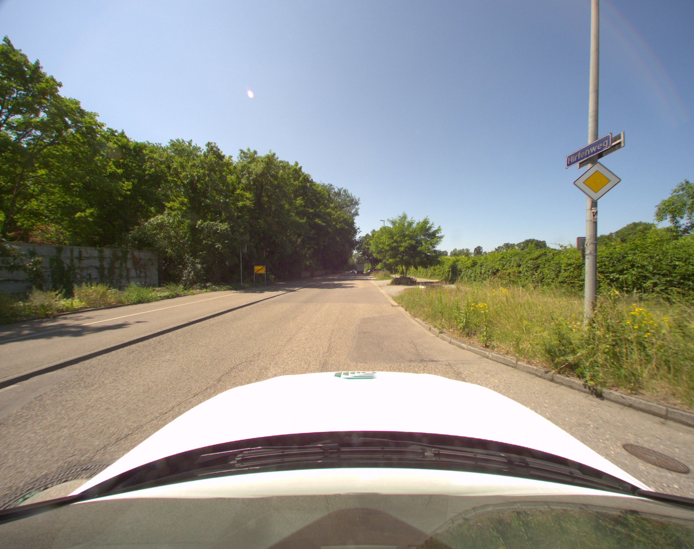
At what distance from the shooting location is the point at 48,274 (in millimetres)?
12497

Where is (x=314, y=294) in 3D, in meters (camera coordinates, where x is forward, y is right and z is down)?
(15.88, -2.29, 1.31)

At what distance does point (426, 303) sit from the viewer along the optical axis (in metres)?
8.07

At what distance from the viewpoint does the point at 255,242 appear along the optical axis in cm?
2556

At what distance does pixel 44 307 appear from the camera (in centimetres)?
775

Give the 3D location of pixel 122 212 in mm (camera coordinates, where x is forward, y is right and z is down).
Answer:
(24578, -21718, -5606)

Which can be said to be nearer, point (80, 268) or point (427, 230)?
point (80, 268)

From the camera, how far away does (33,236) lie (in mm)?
18369

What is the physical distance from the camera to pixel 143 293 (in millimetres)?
11299

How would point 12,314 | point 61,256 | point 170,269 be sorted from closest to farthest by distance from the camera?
1. point 12,314
2. point 61,256
3. point 170,269

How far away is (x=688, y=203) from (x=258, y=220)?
27049mm

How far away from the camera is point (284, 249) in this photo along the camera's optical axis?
27.3m

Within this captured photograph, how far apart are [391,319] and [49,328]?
8.44 metres

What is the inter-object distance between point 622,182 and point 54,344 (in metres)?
9.77

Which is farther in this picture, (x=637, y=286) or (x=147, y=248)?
(x=147, y=248)

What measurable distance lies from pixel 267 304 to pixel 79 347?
671 cm

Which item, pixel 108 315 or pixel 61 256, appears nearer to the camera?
pixel 108 315

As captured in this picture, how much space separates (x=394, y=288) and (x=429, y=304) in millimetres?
13196

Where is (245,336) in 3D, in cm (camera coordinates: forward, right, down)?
(582, -237, 139)

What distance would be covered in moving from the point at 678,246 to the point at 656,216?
5.62 meters

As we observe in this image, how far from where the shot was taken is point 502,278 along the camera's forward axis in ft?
46.0

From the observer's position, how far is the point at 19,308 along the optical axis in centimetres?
750

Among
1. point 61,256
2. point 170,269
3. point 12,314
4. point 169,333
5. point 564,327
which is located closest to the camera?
point 564,327
